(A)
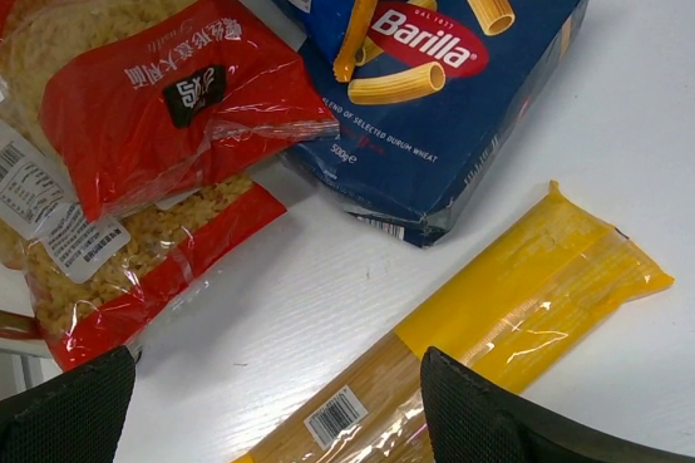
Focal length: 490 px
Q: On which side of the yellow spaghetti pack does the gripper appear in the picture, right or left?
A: left
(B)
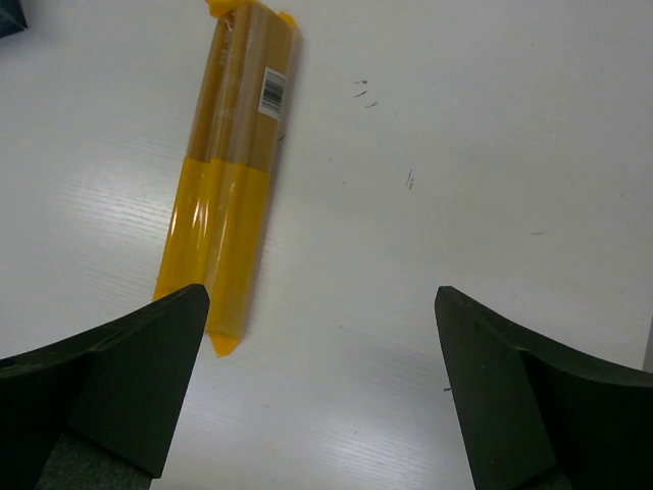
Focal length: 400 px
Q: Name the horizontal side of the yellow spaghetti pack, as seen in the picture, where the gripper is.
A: right
